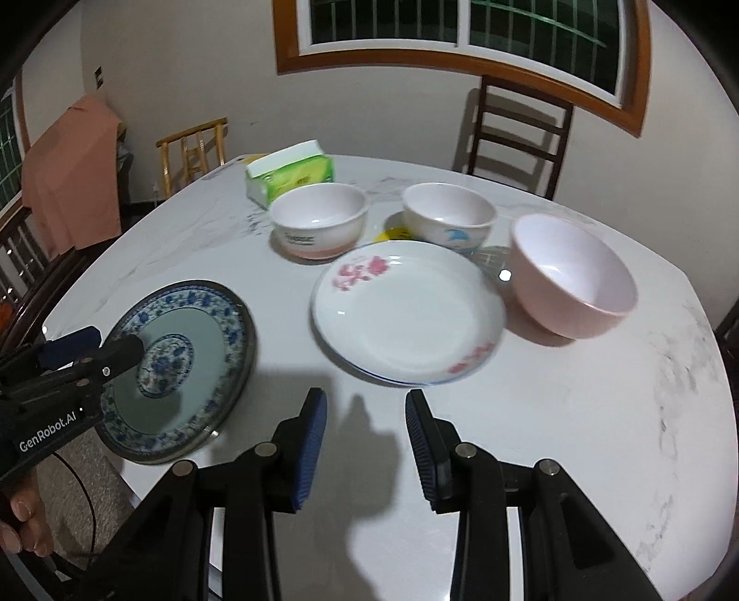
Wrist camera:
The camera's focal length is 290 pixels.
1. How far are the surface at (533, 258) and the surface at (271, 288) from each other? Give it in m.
Somewhere around 0.295 m.
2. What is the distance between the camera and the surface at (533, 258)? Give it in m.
0.273 m or so.
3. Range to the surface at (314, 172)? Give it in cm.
I'd estimate 42.1 cm.
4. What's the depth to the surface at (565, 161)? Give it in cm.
Maybe 77.6 cm.
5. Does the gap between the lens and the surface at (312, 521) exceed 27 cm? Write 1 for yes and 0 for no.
0
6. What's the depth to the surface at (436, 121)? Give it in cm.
Depth: 87.6 cm.
